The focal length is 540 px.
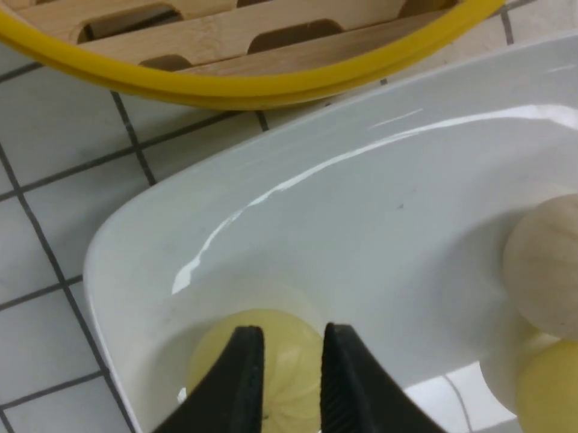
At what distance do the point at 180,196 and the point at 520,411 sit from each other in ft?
0.49

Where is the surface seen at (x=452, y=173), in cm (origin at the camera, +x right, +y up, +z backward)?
(6.3, 1.7, -21.3)

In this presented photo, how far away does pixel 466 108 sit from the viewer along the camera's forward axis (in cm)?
20.7

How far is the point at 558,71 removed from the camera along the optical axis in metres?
0.20

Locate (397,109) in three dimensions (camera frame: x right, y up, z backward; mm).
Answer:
(39, 39, -199)

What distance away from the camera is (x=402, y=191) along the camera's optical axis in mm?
211

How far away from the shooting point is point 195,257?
209 millimetres

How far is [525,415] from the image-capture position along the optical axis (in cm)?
20.3

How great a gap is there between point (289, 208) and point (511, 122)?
3.57 inches

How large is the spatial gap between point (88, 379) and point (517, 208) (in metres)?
0.19

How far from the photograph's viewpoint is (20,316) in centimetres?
21.5

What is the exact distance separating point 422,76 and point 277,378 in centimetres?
11.5

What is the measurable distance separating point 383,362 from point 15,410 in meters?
0.15

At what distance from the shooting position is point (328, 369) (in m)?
0.10

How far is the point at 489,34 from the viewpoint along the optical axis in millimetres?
213

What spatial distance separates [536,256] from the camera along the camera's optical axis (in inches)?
7.54

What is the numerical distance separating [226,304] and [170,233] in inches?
1.44

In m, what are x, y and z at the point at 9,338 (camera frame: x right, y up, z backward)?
(-0.113, -0.049, -0.216)
